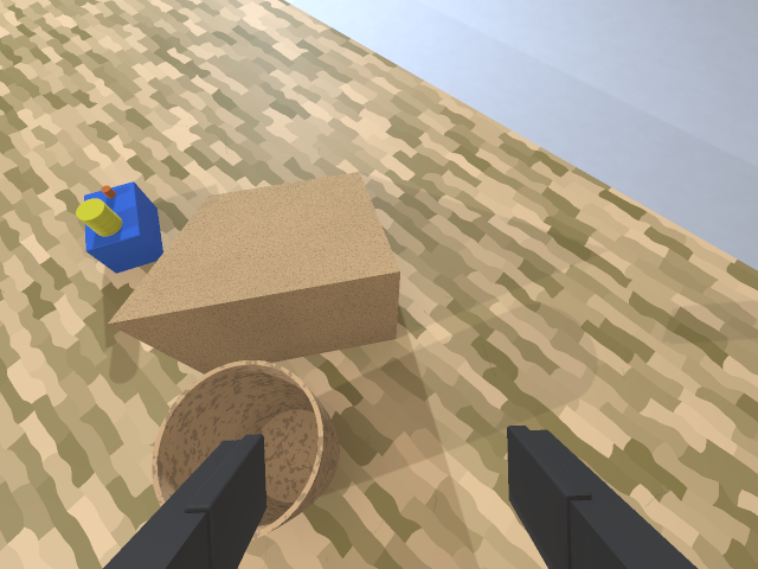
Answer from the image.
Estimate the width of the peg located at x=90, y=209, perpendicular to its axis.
2.1 cm

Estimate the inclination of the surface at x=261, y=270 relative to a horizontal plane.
33 deg

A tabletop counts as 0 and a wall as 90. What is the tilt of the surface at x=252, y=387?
88 deg

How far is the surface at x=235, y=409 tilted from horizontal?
87 deg

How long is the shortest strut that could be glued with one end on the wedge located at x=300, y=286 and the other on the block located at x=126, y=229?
3.8 cm

